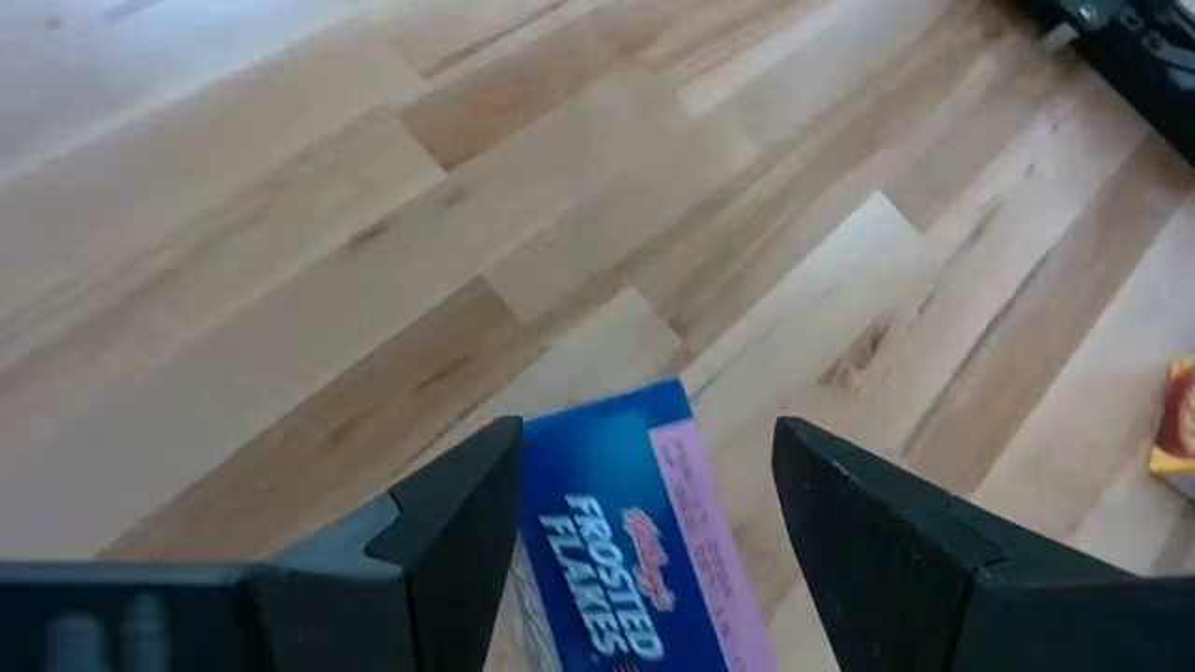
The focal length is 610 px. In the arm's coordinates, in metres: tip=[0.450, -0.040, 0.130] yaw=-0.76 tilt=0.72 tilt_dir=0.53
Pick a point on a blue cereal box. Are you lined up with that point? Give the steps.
Blue cereal box: at (637, 596)
Spot straight below the gripper: (636, 457)
Error right in the image ≈ 0.000 m
Error up in the image ≈ -0.026 m
Image right, in the arm's axes = (cos(yaw), sin(yaw)) = (cos(-0.76), sin(-0.76)) = (0.725, -0.689)
Image up, in the arm's axes = (-sin(yaw), cos(yaw)) = (0.689, 0.725)
Move = error right × image right + error up × image up = 0.000 × (0.725, -0.689) + (-0.026) × (0.689, 0.725) = (-0.018, -0.019) m
Target = tip + move = (0.450, -0.040) + (-0.018, -0.019) = (0.432, -0.059) m
Length of the move = √((-0.018)² + (-0.019)²) = 0.026 m
Lined up (within 0.02 m)? 0.026 ≥ 0.02, so no
